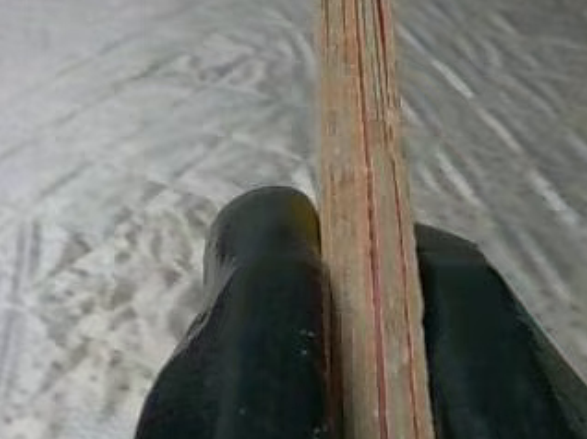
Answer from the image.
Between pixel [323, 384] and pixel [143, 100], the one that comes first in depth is pixel [323, 384].
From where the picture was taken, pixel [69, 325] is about 59.5 centimetres away.
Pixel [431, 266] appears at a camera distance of 7.7 centimetres.
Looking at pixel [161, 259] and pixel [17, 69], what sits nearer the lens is pixel [161, 259].
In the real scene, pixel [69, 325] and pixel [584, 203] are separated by 45.6 centimetres, point to point.
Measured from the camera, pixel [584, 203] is 67.6 centimetres away.
